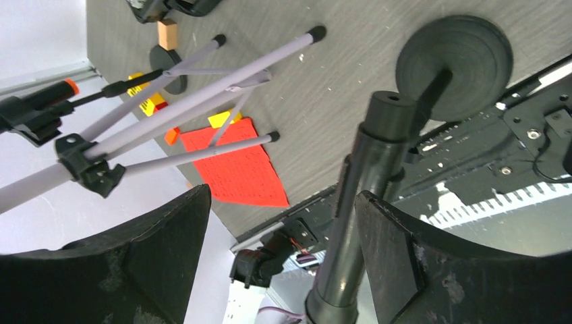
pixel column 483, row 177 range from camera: 36 cm
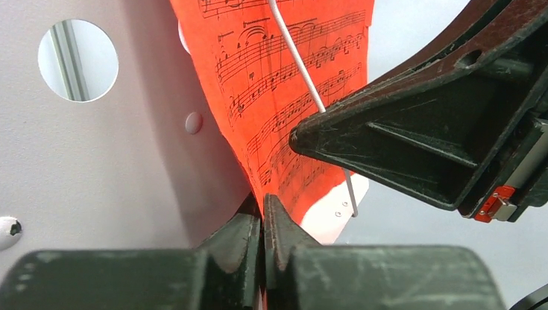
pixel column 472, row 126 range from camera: 14 cm
